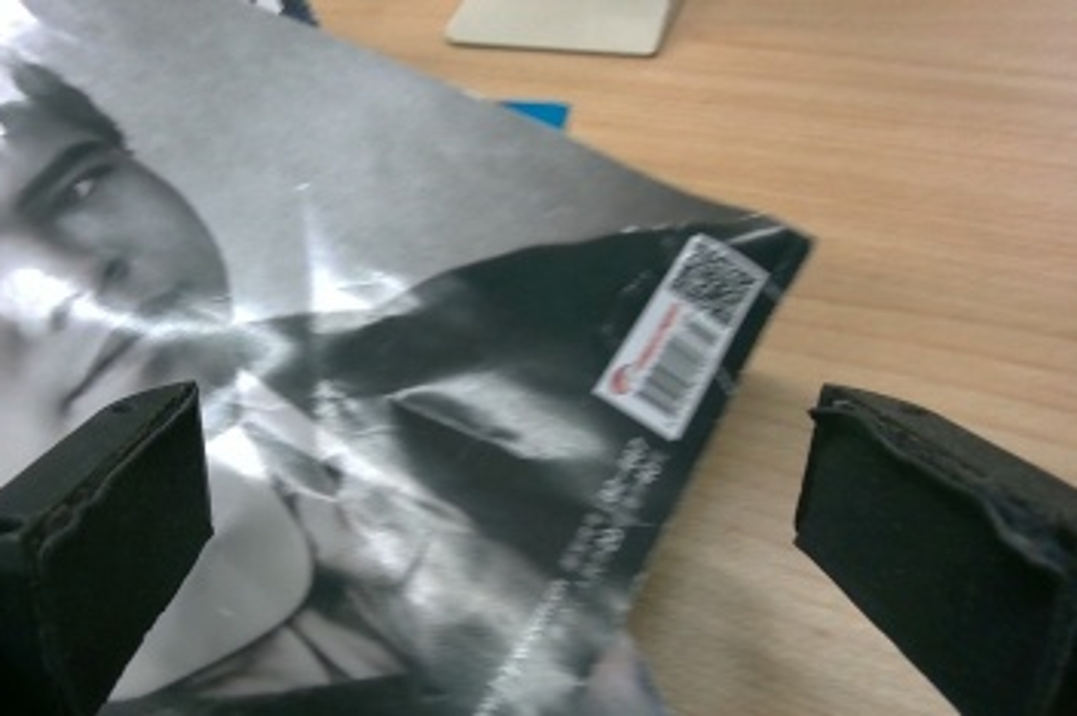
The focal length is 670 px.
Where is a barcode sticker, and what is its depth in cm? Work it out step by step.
Pixel: (689, 325)
Edge pixels: (642, 308), (722, 358)
Span in pixels = sqrt((722 - 642)^2 + (358 - 308)^2) = 94 px
Actual span: about 1.6 cm
Depth = focal length * actual span / span in pixels = 670 * 1.6 / 94 = 11.4 cm
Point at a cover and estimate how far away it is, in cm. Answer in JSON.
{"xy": [258, 231], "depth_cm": 13.6}
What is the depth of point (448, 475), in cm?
10.8
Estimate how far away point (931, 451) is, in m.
0.07
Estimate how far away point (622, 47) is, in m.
0.22
